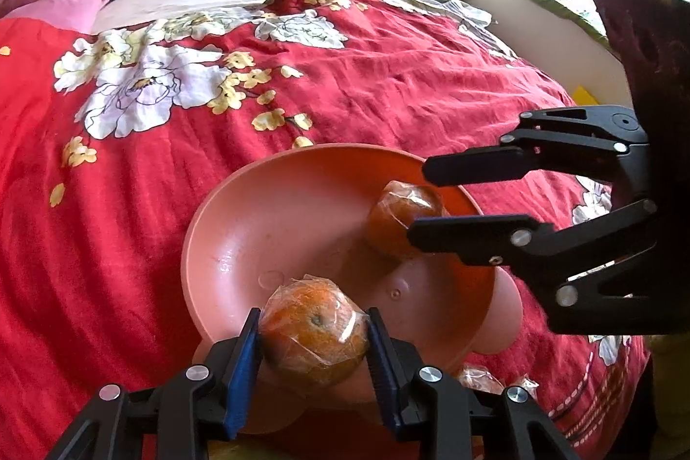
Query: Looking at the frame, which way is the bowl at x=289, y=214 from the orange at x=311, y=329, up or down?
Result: up
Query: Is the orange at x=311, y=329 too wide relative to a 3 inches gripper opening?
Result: Nope.
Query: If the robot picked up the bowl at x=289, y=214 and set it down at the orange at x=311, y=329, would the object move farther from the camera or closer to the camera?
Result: closer
